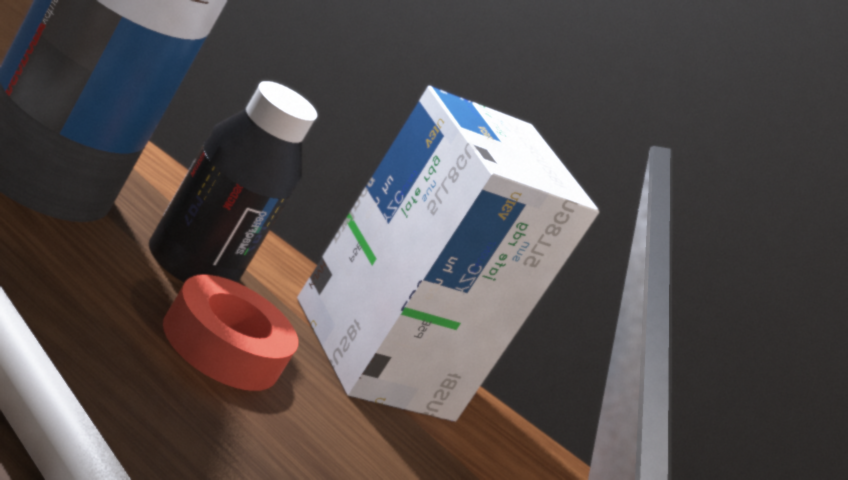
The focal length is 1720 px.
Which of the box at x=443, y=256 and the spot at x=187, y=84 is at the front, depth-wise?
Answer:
box at x=443, y=256
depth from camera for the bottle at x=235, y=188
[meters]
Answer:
0.787
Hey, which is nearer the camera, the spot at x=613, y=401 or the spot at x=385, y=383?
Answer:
spot at x=613, y=401
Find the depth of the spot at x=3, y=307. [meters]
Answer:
0.655
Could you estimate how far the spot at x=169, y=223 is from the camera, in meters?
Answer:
0.806
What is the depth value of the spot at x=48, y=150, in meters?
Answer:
0.774
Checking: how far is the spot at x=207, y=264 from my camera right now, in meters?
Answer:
0.803
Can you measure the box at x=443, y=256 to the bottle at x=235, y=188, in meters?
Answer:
0.101
